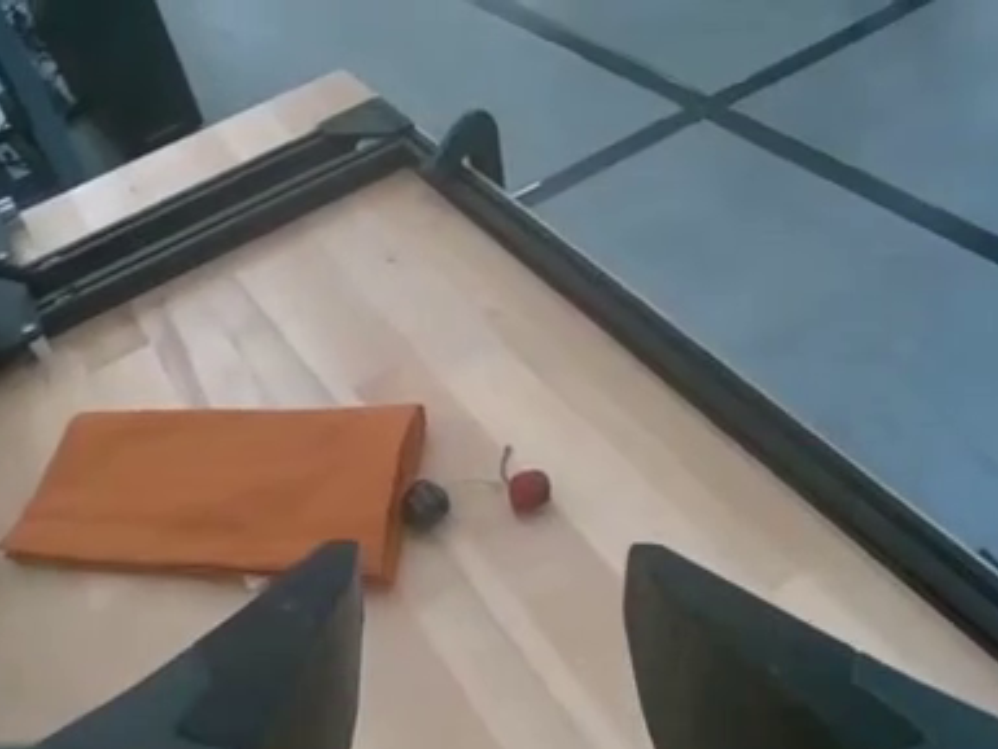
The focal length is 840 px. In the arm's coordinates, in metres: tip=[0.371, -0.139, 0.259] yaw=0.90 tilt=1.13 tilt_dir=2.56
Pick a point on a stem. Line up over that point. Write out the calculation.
Stem: at (506, 457)
Spot straight below the gripper: below the image
Error right in the image ≈ -0.006 m
Error up in the image ≈ 0.258 m
Image right, in the arm's axes = (cos(yaw), sin(yaw)) = (cos(0.90), sin(0.90)) = (0.622, 0.783)
Image up, in the arm's axes = (-sin(yaw), cos(yaw)) = (-0.783, 0.622)
Move = error right · image right + error up · image up = -0.006 · (0.622, 0.783) + 0.258 · (-0.783, 0.622) = (-0.206, 0.156) m
Target = tip + move = (0.371, -0.139) + (-0.206, 0.156) = (0.165, 0.017) m
Distance to move = √((-0.206)² + 0.156²) = 0.258 m
Lined up before moving (within 0.02 m)? 0.258 ≥ 0.02, so no
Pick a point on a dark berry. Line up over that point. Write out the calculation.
Dark berry: at (426, 504)
Spot straight below the gripper: below the image
Error right in the image ≈ -0.049 m
Error up in the image ≈ 0.221 m
Image right, in the arm's axes = (cos(yaw), sin(yaw)) = (cos(0.90), sin(0.90)) = (0.622, 0.783)
Image up, in the arm's axes = (-sin(yaw), cos(yaw)) = (-0.783, 0.622)
Move = error right · image right + error up · image up = -0.049 · (0.622, 0.783) + 0.221 · (-0.783, 0.622) = (-0.204, 0.099) m
Target = tip + move = (0.371, -0.139) + (-0.204, 0.099) = (0.167, -0.040) m
Distance to move = √((-0.204)² + 0.099²) = 0.227 m
Lined up before moving (within 0.02 m)? 0.227 ≥ 0.02, so no
